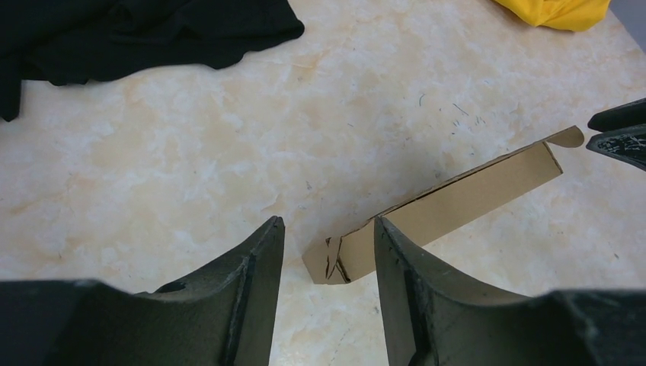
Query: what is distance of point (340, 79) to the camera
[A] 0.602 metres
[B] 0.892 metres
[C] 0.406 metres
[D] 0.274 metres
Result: [C] 0.406 metres
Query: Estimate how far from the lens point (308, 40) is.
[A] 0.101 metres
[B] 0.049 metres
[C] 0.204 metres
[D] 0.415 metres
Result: [D] 0.415 metres
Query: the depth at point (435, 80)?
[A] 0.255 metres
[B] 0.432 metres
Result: [B] 0.432 metres
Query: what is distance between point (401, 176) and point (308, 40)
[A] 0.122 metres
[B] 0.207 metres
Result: [B] 0.207 metres
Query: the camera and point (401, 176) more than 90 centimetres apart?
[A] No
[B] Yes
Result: [A] No
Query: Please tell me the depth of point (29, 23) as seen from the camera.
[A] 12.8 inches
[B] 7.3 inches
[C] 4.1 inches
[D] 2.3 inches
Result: [A] 12.8 inches
